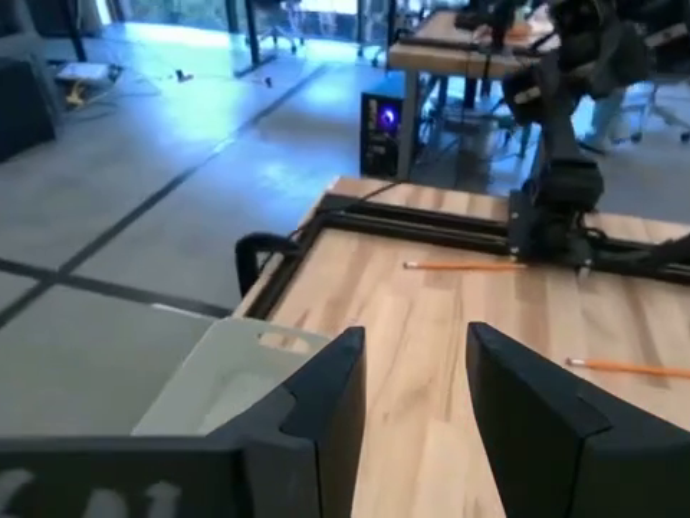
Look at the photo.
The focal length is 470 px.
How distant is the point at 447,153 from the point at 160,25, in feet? 12.3 feet
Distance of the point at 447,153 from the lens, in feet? 9.3 feet
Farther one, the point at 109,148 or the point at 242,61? The point at 242,61
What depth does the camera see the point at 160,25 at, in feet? 16.2 feet
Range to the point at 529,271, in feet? 2.3 feet
